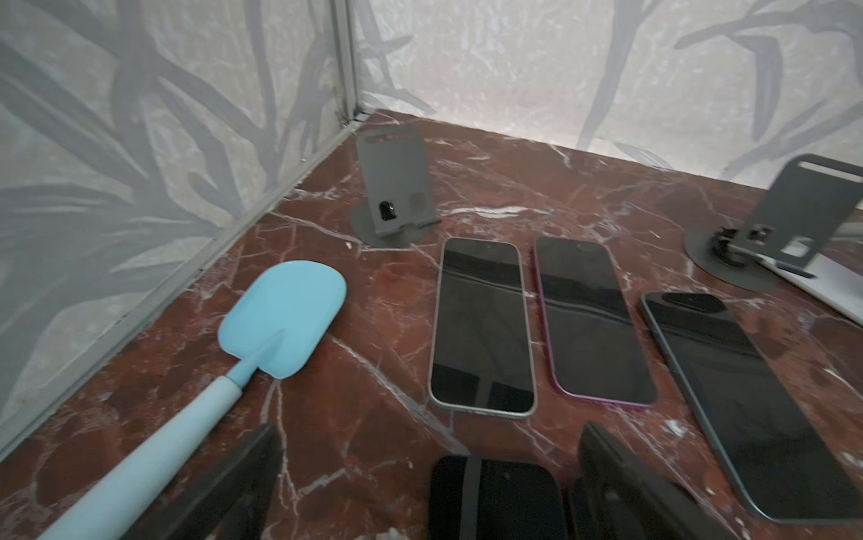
**gripper-frame offset to the grey stand located at 393,216?**
Head 3.0 cm to the left, 0.4 cm up and 20.4 cm forward.

**In gripper-forward terms, how far away is the black phone located at 481,374 from the tips?**
9.3 cm.

**From the wrist camera, does the black phone located at 481,374 show up left or right of the gripper?**
Right, as far as I can tell.

